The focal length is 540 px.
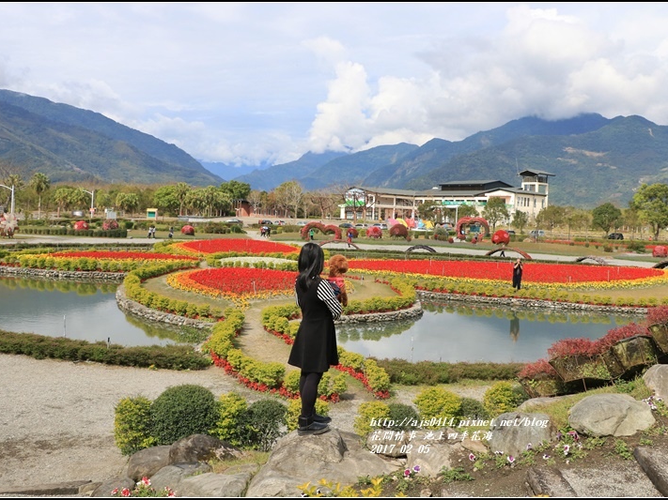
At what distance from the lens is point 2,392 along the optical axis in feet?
38.8

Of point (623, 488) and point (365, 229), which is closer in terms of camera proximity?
point (623, 488)

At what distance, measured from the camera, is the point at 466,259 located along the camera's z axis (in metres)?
40.6

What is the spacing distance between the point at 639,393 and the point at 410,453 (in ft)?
11.6

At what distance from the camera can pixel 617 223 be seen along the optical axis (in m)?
78.6

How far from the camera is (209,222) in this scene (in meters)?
70.9

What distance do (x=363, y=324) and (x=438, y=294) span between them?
7.24m

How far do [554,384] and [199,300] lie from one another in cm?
1651

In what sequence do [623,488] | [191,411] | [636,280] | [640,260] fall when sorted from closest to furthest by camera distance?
[623,488]
[191,411]
[636,280]
[640,260]

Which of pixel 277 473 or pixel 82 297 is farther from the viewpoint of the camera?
pixel 82 297

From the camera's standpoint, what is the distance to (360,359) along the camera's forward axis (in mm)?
13341

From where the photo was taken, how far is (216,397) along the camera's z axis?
38.1ft

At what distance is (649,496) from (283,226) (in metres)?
69.9

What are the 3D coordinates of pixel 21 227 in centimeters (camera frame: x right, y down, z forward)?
(-3424, -246, 5897)

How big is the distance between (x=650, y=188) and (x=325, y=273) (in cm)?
6410

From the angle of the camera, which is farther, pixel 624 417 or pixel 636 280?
pixel 636 280

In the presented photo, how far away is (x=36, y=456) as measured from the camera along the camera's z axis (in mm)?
8795

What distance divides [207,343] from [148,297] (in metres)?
7.16

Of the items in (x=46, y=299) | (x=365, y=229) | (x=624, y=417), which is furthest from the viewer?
(x=365, y=229)

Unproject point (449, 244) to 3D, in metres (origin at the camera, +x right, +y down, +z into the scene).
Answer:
(12.34, -0.60, 57.29)

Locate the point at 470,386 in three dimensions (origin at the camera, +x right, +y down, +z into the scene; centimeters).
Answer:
(333, 333, 1313)

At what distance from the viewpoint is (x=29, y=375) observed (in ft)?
43.2

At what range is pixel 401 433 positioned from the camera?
7.44 meters
